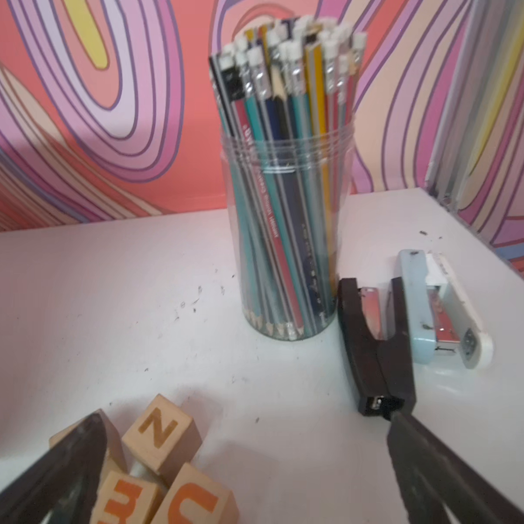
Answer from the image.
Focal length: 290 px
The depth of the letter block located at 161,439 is 7 inches.
